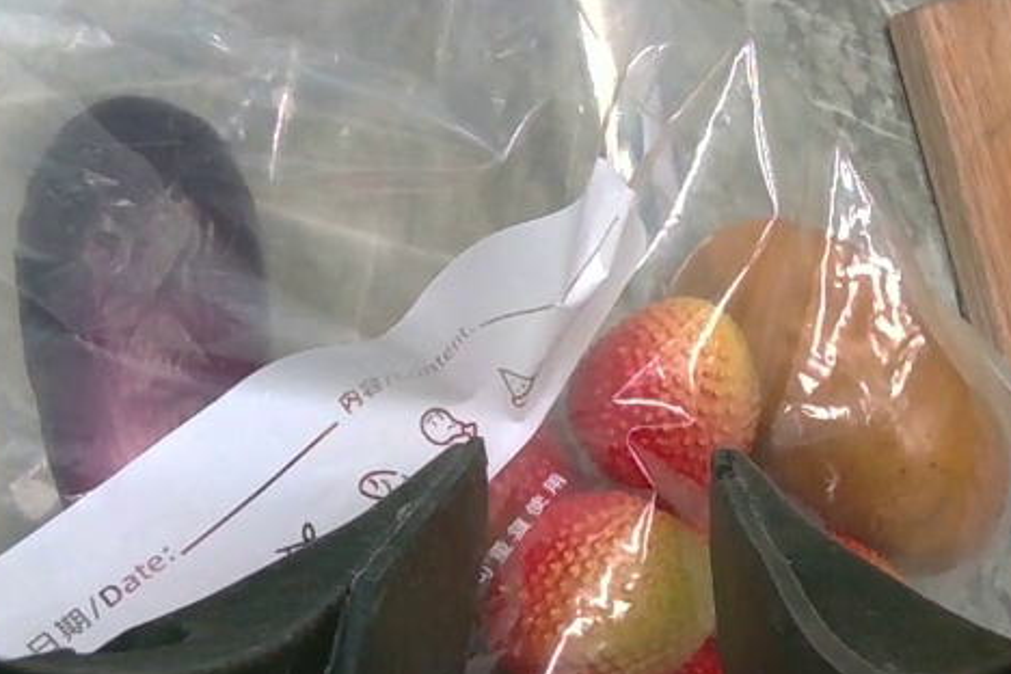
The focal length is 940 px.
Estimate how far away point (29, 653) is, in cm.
11.8
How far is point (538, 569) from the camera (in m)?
0.152
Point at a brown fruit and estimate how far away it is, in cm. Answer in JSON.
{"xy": [882, 446], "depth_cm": 18.1}
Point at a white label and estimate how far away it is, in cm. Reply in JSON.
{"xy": [303, 446], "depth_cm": 14.3}
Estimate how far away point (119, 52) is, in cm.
21.4
